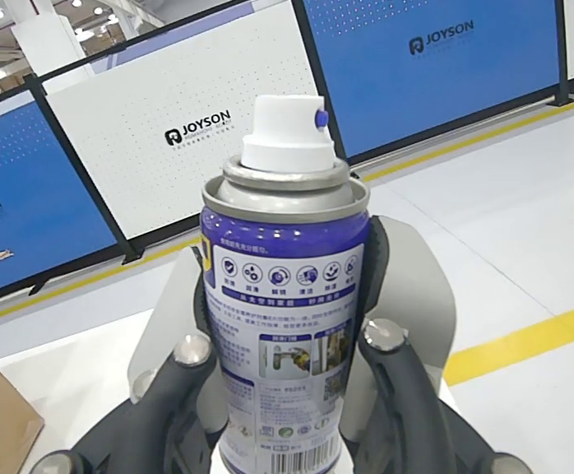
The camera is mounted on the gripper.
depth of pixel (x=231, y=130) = 234 cm
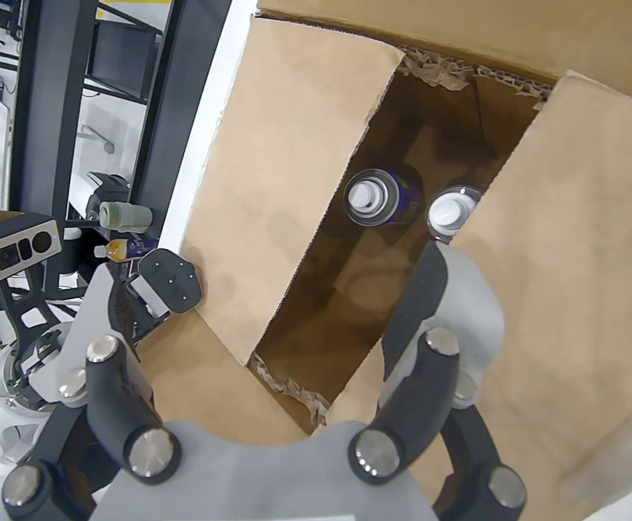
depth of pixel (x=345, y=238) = 34 cm
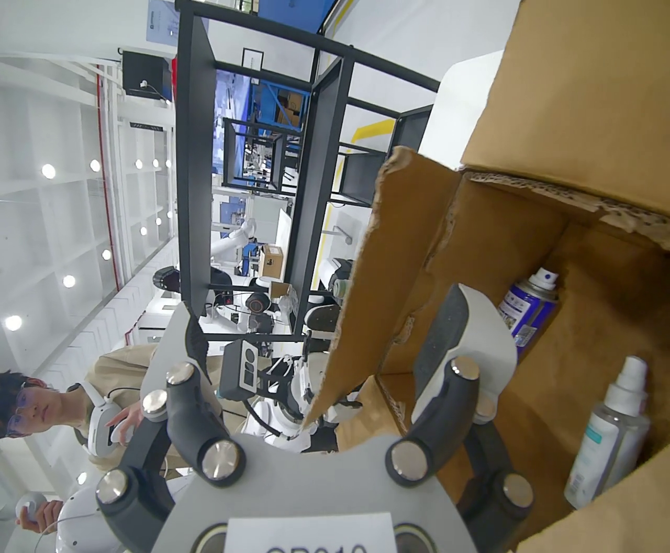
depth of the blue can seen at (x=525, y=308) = 24 cm
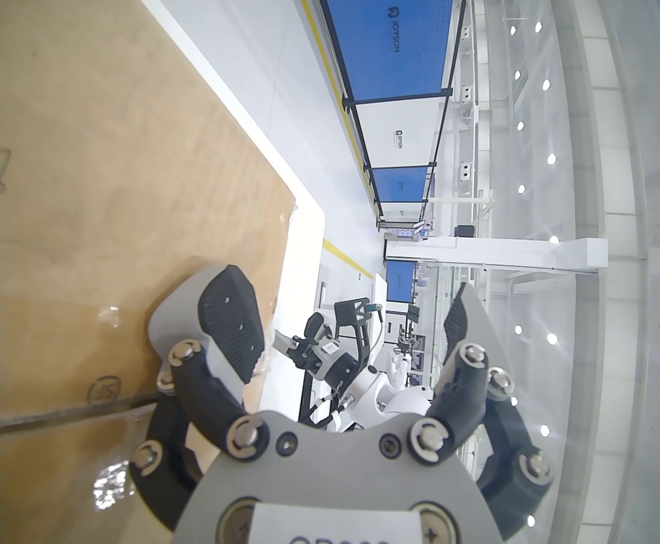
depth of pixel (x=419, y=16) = 174 cm
